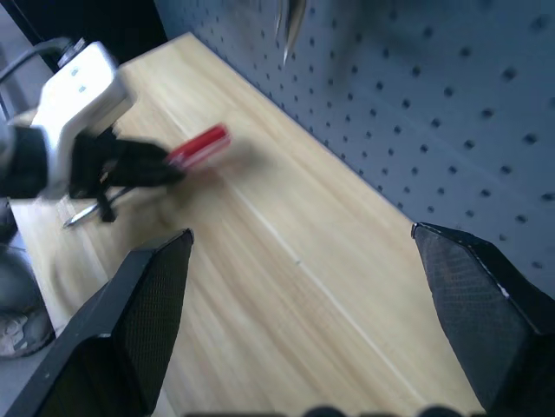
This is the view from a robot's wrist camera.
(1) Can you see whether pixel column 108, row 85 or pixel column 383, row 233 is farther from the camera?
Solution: pixel column 383, row 233
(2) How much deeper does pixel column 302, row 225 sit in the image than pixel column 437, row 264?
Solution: about 215 mm
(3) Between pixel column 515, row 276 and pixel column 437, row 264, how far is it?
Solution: about 23 mm
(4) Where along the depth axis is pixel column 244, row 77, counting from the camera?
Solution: about 428 mm
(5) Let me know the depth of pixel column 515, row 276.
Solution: about 69 mm
